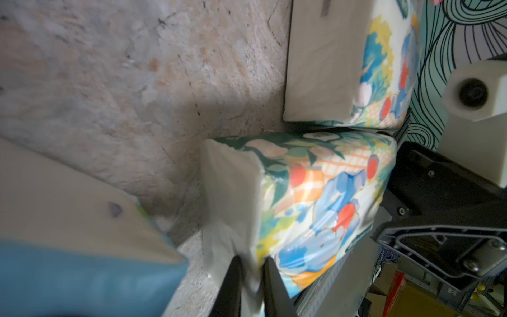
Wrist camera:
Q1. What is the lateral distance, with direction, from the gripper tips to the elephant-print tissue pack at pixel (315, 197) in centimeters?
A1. 3.3 to the right

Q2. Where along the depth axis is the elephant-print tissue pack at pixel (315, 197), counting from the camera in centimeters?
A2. 9.0

